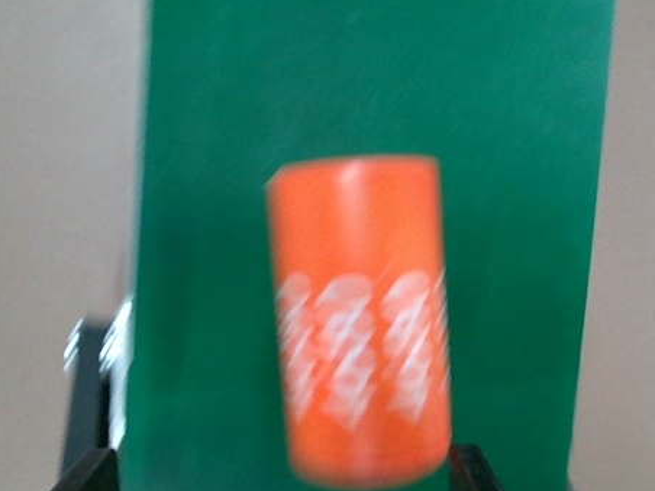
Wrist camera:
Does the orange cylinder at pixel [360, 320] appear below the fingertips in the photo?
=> No.
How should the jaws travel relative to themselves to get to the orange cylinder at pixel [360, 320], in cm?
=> The fingertips need to go 2.0 centimetres right, 4.5 centimetres up and 1.8 centimetres back.
